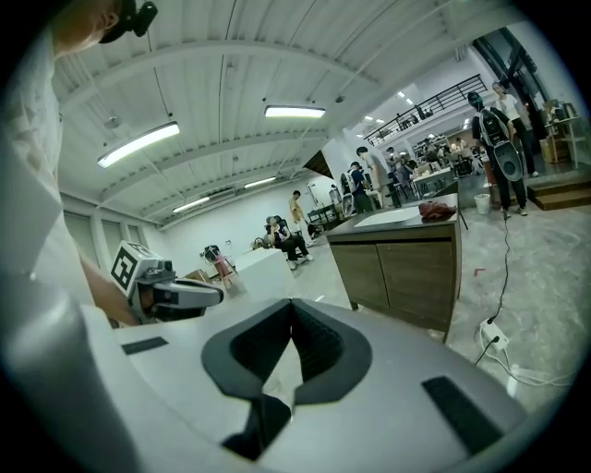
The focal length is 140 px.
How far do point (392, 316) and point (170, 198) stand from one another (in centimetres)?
514.2

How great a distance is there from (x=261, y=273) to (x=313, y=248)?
178.0cm

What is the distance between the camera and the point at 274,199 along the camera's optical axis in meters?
5.095

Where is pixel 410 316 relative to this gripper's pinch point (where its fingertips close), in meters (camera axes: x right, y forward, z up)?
(0.690, 0.500, -0.443)

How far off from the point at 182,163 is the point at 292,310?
10.459 ft

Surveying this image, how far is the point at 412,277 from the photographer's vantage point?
550mm

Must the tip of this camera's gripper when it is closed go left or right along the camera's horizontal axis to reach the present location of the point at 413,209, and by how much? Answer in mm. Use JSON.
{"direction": "right", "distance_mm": 714}

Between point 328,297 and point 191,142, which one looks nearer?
point 328,297

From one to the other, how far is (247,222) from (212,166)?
2195 mm

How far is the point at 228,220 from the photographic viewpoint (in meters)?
4.600

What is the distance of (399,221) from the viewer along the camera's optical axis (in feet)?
1.963

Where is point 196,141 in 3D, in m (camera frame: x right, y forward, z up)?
(-1.782, 1.965, 1.642)

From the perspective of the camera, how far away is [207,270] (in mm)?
4319

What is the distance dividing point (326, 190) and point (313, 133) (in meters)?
2.162

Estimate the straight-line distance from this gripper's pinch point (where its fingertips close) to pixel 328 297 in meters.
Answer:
1.551

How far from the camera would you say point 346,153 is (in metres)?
3.296

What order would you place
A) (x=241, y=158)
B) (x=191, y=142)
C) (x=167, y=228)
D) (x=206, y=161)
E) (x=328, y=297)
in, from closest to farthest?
(x=328, y=297) → (x=191, y=142) → (x=206, y=161) → (x=241, y=158) → (x=167, y=228)

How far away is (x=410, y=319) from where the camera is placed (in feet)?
1.998

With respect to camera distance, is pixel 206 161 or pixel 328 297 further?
pixel 206 161

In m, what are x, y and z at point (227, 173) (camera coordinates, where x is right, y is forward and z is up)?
(-1.969, 3.719, 1.740)

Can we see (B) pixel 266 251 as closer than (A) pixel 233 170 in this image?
Yes

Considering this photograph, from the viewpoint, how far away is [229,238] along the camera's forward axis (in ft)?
14.970

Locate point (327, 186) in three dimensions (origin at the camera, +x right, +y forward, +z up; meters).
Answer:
(1.243, 5.050, 1.736)

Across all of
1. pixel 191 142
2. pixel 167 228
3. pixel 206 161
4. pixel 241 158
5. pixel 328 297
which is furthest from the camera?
pixel 167 228

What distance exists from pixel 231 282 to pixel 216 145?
10.459ft

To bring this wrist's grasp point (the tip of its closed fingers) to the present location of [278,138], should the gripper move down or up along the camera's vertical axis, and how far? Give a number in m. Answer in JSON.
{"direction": "up", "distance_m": 2.244}

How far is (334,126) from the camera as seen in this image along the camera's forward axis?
3.190 meters
